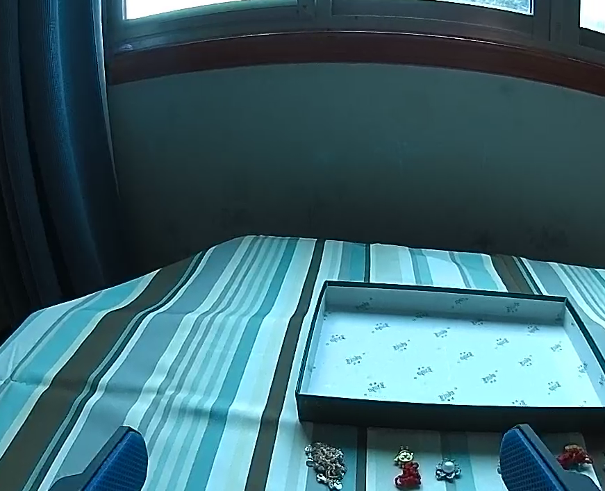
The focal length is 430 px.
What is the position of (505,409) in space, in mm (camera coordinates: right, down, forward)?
(179, 139, 324)

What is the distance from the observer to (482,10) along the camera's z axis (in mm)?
859

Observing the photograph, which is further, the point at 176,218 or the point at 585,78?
the point at 176,218

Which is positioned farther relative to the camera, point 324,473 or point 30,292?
point 30,292

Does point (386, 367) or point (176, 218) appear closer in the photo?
point (386, 367)

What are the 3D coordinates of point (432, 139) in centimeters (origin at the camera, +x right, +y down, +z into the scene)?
(27.8, -23.7, 88.4)

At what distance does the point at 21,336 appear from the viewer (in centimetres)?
49.9

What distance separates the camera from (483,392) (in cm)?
39.0

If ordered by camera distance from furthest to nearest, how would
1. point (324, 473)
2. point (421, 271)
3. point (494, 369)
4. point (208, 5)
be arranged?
point (208, 5) → point (421, 271) → point (494, 369) → point (324, 473)

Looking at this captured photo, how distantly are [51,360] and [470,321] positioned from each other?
1.748ft

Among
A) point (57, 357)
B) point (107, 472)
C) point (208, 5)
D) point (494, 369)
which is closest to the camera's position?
point (107, 472)

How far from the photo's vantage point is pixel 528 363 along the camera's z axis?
1.395ft

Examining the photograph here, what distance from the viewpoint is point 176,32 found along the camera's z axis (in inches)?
36.62

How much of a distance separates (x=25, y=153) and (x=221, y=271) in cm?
49.1

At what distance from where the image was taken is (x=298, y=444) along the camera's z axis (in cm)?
34.4

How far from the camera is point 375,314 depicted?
52.6 cm

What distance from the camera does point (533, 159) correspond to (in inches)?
33.64

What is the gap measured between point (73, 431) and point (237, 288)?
0.331 metres

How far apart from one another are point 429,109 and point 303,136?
280mm

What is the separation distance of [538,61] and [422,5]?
11.95 inches

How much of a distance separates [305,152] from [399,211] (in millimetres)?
250

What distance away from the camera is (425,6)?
883mm

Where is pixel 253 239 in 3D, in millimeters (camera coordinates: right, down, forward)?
(-92, -11, 796)
